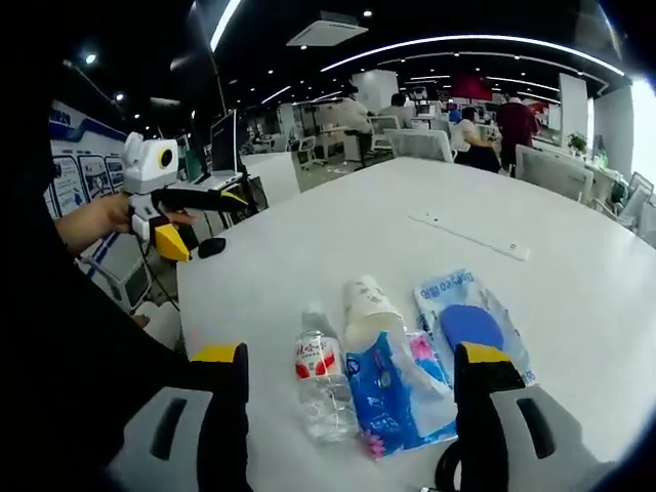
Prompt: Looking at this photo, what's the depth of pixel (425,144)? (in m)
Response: About 0.987 metres from the camera.

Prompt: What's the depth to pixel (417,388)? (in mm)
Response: Somewhere near 162 millimetres.

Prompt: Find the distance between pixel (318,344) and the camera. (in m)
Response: The camera is 0.221 metres from pixel (318,344).

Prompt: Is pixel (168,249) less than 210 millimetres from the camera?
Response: Yes.

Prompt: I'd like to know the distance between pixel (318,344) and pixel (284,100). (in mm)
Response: Close to 6013 millimetres.

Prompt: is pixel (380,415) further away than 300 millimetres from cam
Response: No.

